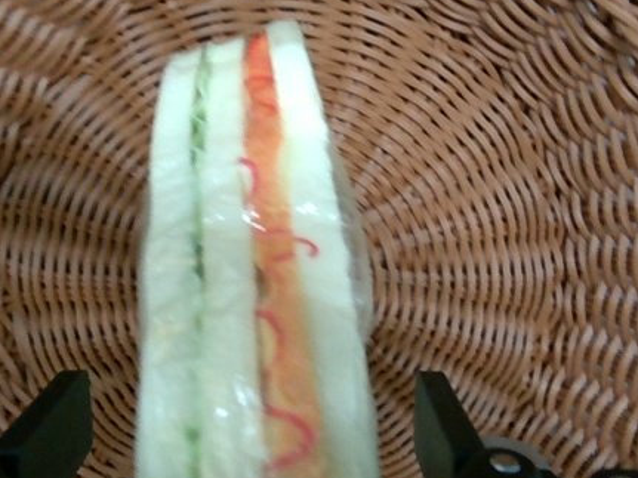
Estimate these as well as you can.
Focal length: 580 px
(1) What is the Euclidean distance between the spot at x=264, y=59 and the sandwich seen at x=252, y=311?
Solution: roughly 8.0 cm
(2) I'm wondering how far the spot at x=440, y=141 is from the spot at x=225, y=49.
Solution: roughly 8.6 cm
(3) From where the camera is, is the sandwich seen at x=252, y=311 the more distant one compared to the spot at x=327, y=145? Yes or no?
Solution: no
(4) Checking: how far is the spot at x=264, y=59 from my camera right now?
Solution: roughly 16.8 cm
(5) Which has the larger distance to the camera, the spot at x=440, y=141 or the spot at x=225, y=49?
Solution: the spot at x=440, y=141
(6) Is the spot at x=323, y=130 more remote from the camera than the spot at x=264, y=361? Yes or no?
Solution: yes
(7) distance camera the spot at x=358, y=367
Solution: roughly 12.7 cm
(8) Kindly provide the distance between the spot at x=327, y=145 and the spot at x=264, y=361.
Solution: roughly 6.2 cm
